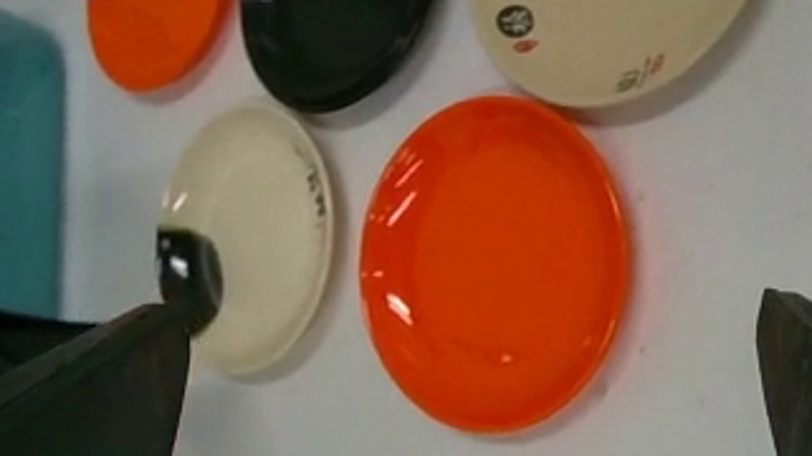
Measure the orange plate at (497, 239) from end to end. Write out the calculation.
Physical size ≈ 15.0 cm
Opposite edges: (495, 97), (495, 431)
Size in pixels = 431 − 97 = 334 px
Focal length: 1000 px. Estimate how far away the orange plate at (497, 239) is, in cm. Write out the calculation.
Distance from the camera = focal length × physical size / size in pixels = 1000 × 15.0 / 334 = 44.9 cm
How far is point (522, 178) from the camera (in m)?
0.453
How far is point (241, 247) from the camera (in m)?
0.574
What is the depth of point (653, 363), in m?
0.409
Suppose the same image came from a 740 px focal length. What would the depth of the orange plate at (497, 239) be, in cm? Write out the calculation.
Distance from the camera = focal length × physical size / size in pixels = 740 × 15.0 / 334 = 33.2 cm
